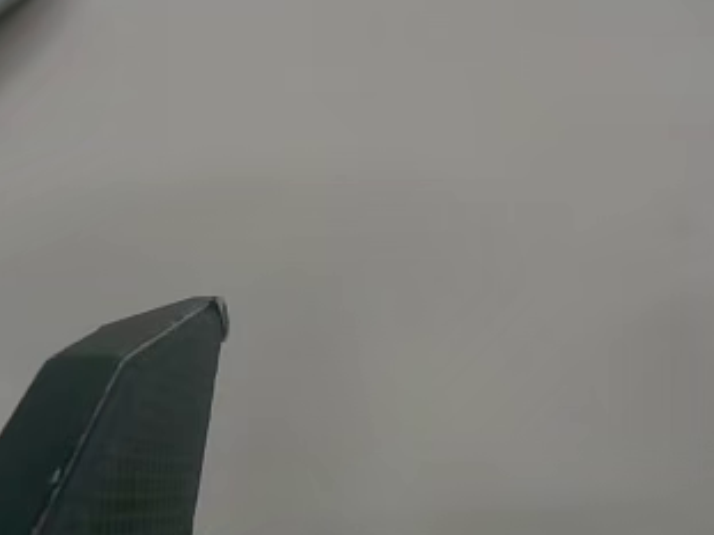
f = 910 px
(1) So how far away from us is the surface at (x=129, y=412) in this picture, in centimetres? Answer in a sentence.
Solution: From the viewpoint of this photo, the surface at (x=129, y=412) is 7.4 centimetres away.
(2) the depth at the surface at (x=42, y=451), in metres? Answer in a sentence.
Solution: Looking through the camera, the surface at (x=42, y=451) is about 0.066 metres away.
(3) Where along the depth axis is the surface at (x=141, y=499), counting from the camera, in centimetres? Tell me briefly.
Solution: The depth of the surface at (x=141, y=499) is 7.5 centimetres.
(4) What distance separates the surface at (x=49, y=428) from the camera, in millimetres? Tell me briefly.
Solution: The surface at (x=49, y=428) sits 68 millimetres from the camera.
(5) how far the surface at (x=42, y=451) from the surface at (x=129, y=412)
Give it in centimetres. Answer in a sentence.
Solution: In the real scene, the surface at (x=42, y=451) and the surface at (x=129, y=412) are separated by 1.0 centimetres, point to point.
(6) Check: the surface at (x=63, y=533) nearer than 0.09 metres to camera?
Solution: yes
